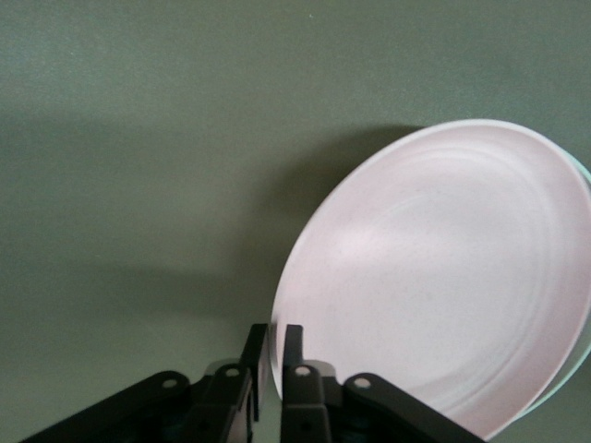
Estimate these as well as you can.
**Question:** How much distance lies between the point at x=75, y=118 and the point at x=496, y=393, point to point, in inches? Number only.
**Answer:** 10.7

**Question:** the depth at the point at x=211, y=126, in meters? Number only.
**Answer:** 0.171

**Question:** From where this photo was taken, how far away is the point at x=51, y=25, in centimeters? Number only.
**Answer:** 15.7

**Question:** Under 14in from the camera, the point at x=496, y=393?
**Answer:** yes

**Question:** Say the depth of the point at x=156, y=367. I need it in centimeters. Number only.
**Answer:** 20.4

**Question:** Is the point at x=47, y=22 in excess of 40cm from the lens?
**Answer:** no

